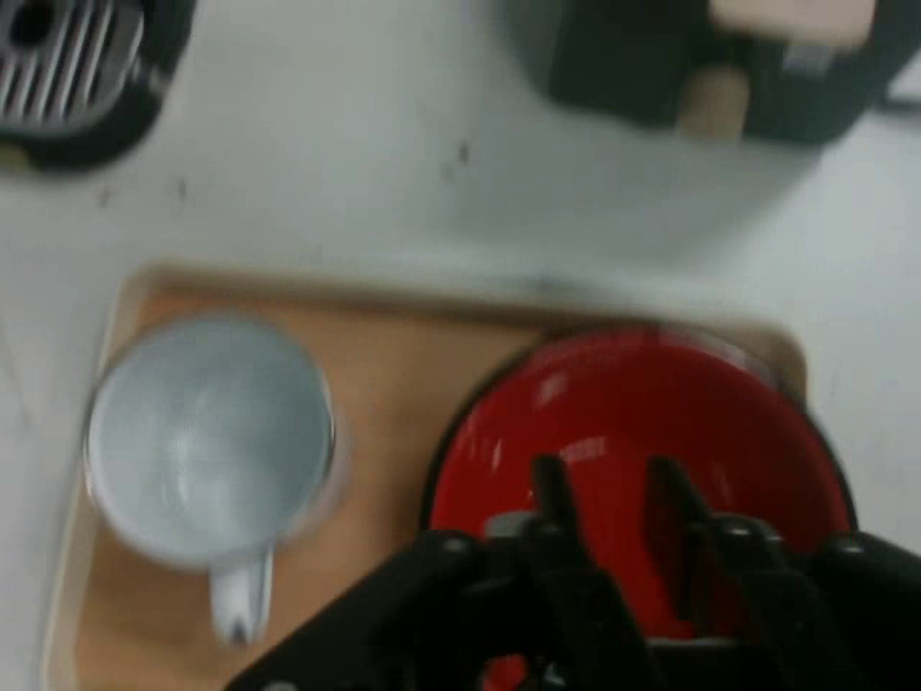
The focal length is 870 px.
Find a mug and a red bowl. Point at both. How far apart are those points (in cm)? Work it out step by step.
Mug: pixel (209, 434), depth ≈ 34.2 cm
Red bowl: pixel (648, 411), depth ≈ 35.9 cm
Gap in the image plane ≈ 17.6 cm
Depth gap = 35.9 - 34.2 = 1.7 cm
Total distance = √(gap in the image plane² + depth gap²) = √(17.6² + 1.7²) = 17.7 cm
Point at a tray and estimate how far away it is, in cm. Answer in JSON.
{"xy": [403, 367], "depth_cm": 39.2}
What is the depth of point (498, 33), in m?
0.425
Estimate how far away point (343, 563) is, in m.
0.376
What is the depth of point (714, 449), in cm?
35.3
